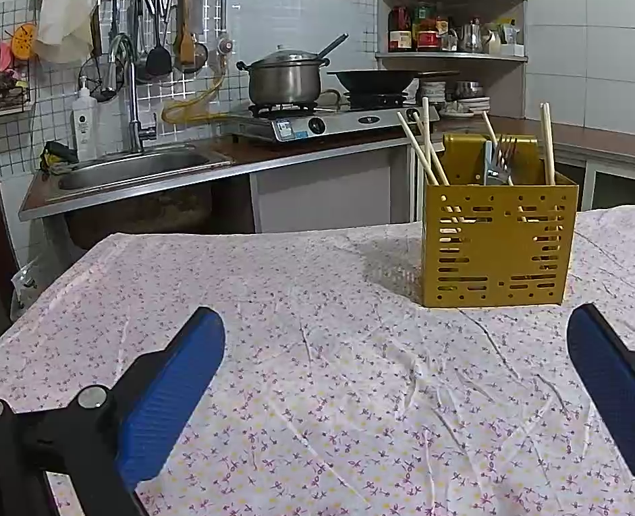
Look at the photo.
1. please estimate depth for the sink seen at [137, 165]
Use mm.
I'd say 1153 mm.
2. please estimate depth for the steel pot seen at [285, 76]
Use mm.
I'd say 1225 mm.
3. please estimate depth for the table seen at [326, 440]
Use mm.
I'd say 269 mm.
4. please estimate depth for the yellow utensil holder seen at [499, 243]
Use mm.
I'd say 375 mm.
5. please estimate depth for the black wok seen at [374, 79]
Use mm.
I'd say 1434 mm.
6. please estimate depth for the spot at [58, 345]
Use mm.
I'd say 354 mm.
7. how far is the sink seen at [137, 165] from the yellow utensil holder seen at [499, 243] in real life
Use mm.
1088 mm
